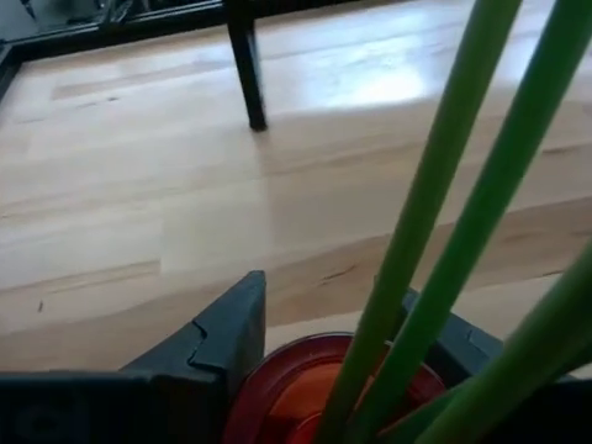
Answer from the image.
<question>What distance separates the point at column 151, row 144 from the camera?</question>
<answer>about 30.7 centimeters</answer>
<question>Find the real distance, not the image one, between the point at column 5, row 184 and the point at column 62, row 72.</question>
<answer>about 16.8 centimeters</answer>
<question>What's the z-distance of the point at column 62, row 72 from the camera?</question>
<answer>about 40.3 centimeters</answer>
